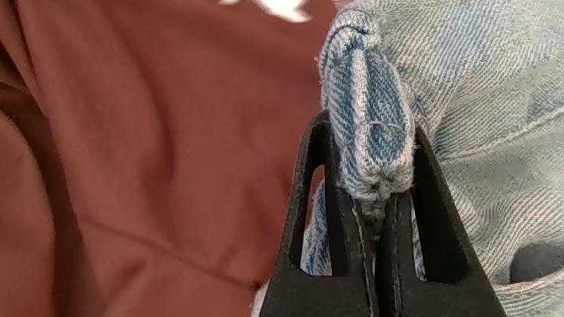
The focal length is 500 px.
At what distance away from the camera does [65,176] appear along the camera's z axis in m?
0.267

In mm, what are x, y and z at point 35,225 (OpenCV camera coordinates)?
(-124, 34, 266)

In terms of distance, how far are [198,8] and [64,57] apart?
3.48 inches

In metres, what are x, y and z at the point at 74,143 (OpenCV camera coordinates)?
(-0.104, -0.008, 0.262)

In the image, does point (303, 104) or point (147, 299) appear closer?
point (147, 299)

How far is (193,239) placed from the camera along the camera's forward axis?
0.888 ft

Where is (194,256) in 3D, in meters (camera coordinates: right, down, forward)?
(-0.044, 0.051, 0.267)

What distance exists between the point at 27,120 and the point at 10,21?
0.170ft

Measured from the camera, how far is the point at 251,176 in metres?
0.299

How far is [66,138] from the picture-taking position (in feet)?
0.857

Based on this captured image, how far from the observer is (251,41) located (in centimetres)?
32.1

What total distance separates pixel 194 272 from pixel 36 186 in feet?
0.308

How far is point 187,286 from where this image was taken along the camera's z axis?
262 millimetres

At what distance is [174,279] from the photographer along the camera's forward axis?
261mm

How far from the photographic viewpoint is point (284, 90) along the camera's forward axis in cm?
31.9

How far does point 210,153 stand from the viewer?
0.978 ft

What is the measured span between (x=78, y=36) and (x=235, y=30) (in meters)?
0.093

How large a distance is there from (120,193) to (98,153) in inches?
0.91

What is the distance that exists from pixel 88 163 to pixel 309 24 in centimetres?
16.7
